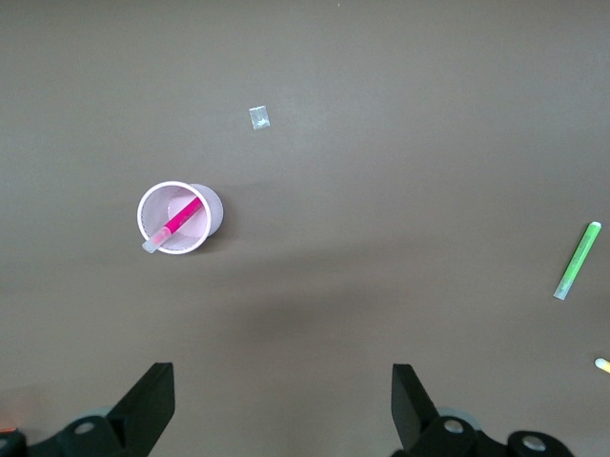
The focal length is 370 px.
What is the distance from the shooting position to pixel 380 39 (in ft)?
1.699

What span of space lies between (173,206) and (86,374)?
31.1cm

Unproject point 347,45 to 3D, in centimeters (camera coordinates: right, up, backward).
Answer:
(5.6, 26.4, -51.8)

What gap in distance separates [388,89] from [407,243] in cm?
22.8

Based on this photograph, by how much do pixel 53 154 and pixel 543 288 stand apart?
2.536 feet

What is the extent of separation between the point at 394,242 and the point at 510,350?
0.272 m

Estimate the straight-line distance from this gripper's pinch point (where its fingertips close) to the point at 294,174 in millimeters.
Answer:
408

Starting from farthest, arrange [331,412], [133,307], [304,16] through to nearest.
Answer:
[331,412]
[133,307]
[304,16]

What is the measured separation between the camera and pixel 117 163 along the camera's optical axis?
533 millimetres

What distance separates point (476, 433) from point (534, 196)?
1.840 ft

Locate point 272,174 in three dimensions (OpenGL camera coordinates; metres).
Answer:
(-0.053, 0.085, -0.543)

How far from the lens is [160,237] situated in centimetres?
45.7

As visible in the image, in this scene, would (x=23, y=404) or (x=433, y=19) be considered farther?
(x=23, y=404)

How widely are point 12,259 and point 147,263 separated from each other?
200 millimetres

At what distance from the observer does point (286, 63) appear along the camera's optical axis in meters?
0.519

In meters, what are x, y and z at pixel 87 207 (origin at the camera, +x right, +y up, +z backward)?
(-0.326, 0.038, -0.541)

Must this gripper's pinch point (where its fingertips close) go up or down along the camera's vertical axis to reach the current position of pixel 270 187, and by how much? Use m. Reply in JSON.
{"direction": "up", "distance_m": 0.130}

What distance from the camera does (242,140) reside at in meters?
0.534

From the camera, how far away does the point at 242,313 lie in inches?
22.67

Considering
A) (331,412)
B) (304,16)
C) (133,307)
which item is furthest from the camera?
(331,412)

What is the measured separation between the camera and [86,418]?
10.7 centimetres

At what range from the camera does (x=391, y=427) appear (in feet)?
2.022

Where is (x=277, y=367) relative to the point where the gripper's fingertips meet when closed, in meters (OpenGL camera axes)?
(-0.038, -0.154, -0.428)

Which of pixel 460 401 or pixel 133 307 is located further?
pixel 460 401

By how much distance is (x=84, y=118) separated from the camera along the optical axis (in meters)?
0.521

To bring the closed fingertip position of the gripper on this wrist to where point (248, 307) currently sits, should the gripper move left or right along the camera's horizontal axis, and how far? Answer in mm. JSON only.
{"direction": "left", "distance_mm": 82}

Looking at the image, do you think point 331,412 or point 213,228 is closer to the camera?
point 213,228
